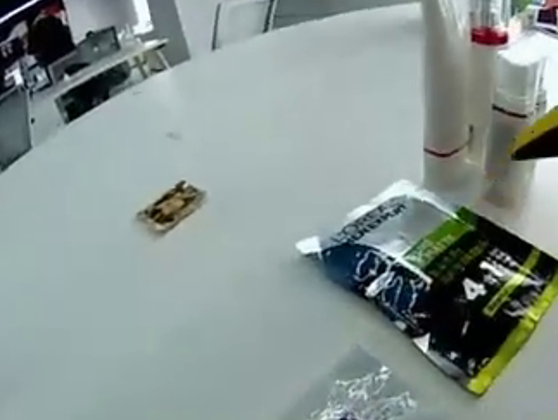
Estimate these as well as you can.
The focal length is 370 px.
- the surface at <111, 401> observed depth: 19.8 centimeters
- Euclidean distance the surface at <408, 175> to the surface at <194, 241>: 19.6 centimeters
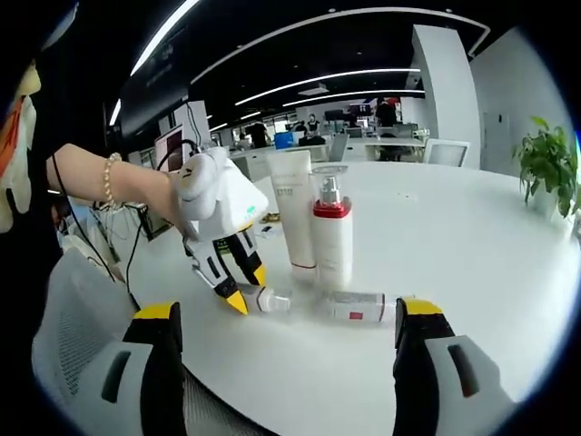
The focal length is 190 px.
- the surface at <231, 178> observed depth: 14.6 centimeters
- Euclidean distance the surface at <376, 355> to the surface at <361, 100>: 656.5 centimeters
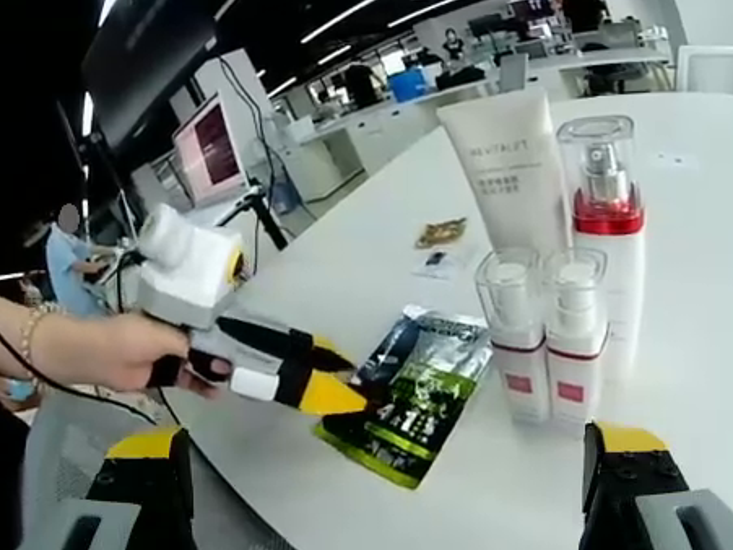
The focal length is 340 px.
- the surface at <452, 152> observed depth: 77.5 centimeters
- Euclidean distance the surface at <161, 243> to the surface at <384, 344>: 21.8 centimeters
